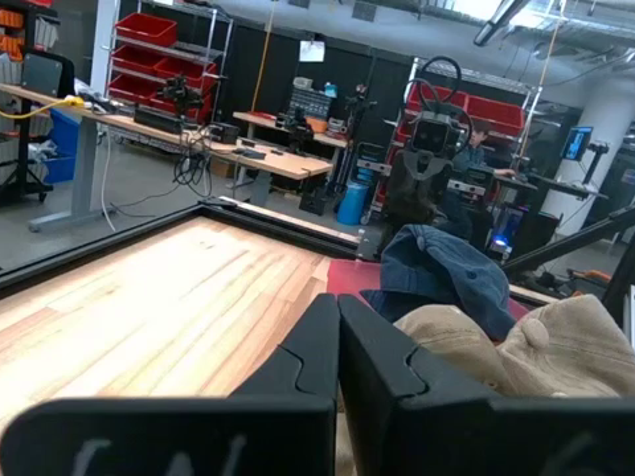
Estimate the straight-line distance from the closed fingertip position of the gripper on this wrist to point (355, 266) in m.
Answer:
0.620

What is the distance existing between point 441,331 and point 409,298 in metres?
0.220

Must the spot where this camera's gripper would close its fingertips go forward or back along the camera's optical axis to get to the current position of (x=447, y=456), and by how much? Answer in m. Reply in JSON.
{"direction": "back", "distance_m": 0.064}

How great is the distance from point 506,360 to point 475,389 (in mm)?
260

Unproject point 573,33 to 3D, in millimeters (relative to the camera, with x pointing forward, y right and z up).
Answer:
(4645, 2714, 2170)

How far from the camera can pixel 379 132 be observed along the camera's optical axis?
472.5 cm

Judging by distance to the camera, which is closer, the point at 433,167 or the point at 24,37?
the point at 433,167

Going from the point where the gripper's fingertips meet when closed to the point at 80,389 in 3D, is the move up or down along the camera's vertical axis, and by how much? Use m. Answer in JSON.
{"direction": "down", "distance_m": 0.099}

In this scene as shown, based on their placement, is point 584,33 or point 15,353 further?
point 584,33

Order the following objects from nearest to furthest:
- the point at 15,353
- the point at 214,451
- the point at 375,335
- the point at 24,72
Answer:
the point at 214,451
the point at 375,335
the point at 15,353
the point at 24,72

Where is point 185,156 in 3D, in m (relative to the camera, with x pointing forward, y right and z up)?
(2.197, -0.684, 0.422)

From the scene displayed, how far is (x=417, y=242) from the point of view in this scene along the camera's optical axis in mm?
503

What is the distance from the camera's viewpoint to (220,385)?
0.375 m

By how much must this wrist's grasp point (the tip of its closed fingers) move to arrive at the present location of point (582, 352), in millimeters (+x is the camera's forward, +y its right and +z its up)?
(176, 168, -55)

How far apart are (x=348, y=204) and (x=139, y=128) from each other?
270.4cm

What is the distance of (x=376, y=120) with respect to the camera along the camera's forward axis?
4.702 meters

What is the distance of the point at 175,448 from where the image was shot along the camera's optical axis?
0.111ft

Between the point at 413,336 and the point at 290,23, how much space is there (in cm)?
535.4

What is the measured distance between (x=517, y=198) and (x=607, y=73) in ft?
6.021

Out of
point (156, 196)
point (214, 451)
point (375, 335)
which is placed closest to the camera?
point (214, 451)

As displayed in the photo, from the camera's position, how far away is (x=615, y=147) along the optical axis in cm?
455.9

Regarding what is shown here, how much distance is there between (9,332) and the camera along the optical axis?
0.361m

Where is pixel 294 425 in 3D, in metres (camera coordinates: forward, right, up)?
(0.034, -0.002, -0.015)

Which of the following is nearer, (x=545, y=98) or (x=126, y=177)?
(x=126, y=177)

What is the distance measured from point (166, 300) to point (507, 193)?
4.317 metres

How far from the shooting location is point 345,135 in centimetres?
467.5

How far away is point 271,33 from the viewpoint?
4916mm
